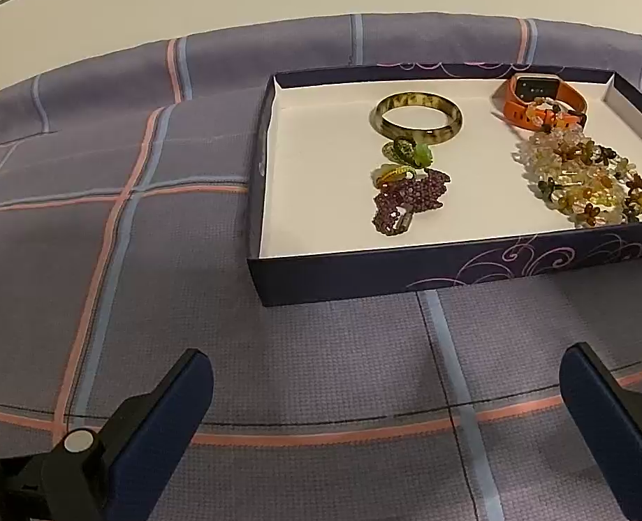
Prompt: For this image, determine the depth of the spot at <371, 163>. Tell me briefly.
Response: Looks like 260 mm.

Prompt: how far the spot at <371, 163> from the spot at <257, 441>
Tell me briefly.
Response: Approximately 177 mm.

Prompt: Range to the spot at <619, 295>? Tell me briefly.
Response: Estimated at 177 mm.

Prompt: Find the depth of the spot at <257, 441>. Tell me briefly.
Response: It's roughly 155 mm from the lens.

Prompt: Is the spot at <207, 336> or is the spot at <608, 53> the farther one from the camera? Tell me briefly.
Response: Looks like the spot at <608, 53>.

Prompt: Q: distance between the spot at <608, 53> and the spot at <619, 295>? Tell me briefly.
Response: Best guess: 334 mm.

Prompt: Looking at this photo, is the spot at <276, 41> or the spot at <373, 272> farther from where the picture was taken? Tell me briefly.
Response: Farther: the spot at <276, 41>

